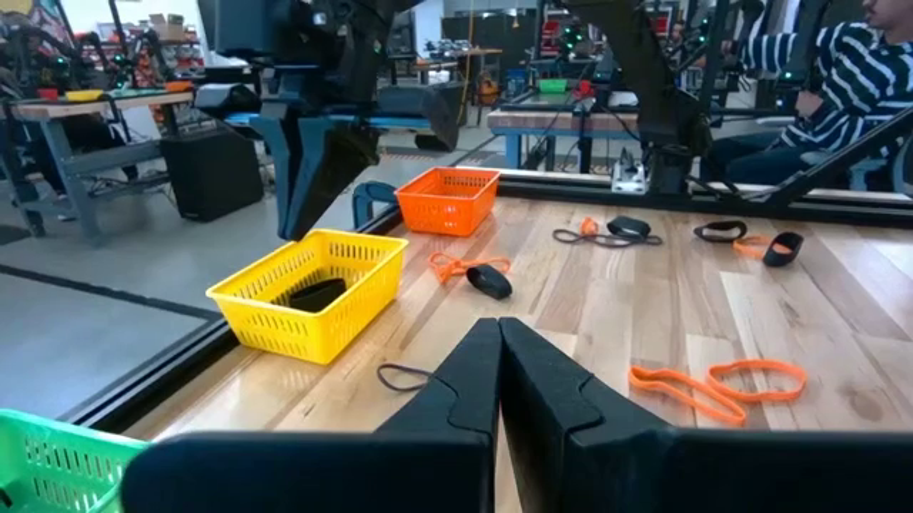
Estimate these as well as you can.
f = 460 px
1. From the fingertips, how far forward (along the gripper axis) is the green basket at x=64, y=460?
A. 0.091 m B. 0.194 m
A
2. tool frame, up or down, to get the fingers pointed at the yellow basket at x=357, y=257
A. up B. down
B
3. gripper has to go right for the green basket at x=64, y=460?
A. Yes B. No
B
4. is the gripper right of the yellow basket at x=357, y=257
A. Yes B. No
A
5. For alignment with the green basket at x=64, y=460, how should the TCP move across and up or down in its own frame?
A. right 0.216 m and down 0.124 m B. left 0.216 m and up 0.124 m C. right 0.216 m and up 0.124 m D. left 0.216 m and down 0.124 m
D
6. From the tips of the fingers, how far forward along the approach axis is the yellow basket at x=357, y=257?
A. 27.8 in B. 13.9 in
B
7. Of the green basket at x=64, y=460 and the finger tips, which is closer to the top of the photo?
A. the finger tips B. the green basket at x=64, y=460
A
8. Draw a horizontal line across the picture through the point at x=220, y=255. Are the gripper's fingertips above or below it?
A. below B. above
A
